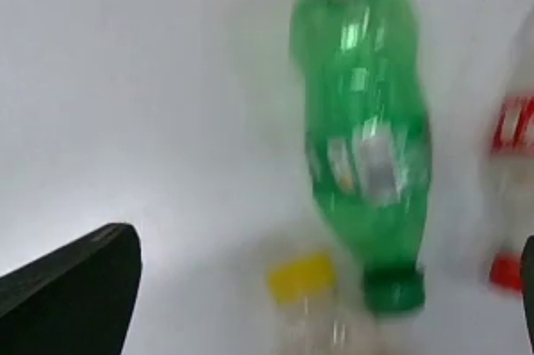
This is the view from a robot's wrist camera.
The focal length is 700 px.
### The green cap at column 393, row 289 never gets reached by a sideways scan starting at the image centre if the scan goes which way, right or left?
left

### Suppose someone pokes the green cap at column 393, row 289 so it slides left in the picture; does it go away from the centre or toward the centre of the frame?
toward the centre

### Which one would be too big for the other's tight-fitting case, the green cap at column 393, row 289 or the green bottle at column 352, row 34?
the green bottle

